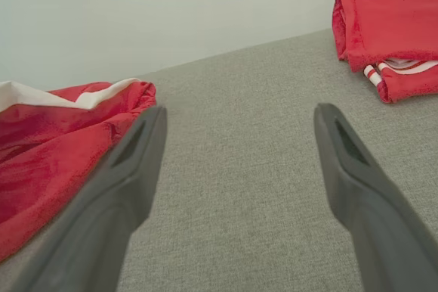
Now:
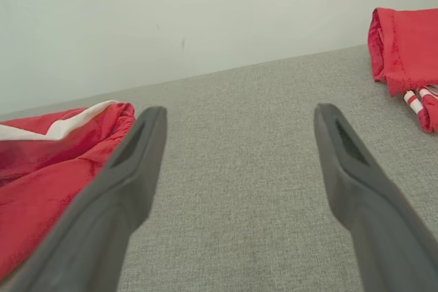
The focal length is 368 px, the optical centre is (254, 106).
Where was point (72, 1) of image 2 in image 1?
[40, 0]
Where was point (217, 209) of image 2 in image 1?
[189, 188]
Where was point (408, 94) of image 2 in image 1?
[368, 69]
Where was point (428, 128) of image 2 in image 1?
[387, 99]
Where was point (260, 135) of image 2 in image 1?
[230, 116]
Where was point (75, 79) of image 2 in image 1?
[48, 78]
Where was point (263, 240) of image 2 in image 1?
[234, 211]
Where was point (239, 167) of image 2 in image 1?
[209, 148]
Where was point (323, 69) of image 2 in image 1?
[291, 53]
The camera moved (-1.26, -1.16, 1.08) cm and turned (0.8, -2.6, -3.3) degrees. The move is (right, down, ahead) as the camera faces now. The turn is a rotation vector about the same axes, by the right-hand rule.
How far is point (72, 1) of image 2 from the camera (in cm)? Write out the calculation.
Same point in image 1: (40, 0)
Lens distortion: small
With the camera's turn undone = (40, 0) rotated by (-0.8, 2.6, 3.3) degrees = (69, -3)
Parallax in y = -3 - 1 = -4 px, too small to triangulate
Depth ~ 60.7 cm
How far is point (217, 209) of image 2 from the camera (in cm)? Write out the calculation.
Same point in image 1: (189, 188)
Lens distortion: small
With the camera's turn undone = (189, 188) rotated by (-0.8, 2.6, 3.3) degrees = (201, 189)
Parallax in y = 189 - 209 = -20 px
Pixels from centre = 189 - 106 = 83 px
Depth = (focal length * move down - pixels from centre * move ahead) / parallax = (368 * (-1.16) - 83 * 1.08) / (-20) = (-426.88 - 89.64) / (-20) = -516.52 / (-20) = 25.8 cm
